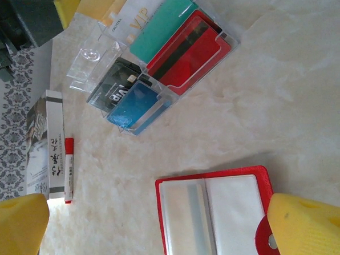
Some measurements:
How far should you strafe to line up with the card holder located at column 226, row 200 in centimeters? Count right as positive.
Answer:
+6.8
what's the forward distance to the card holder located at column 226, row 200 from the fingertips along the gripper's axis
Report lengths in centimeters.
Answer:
9.7
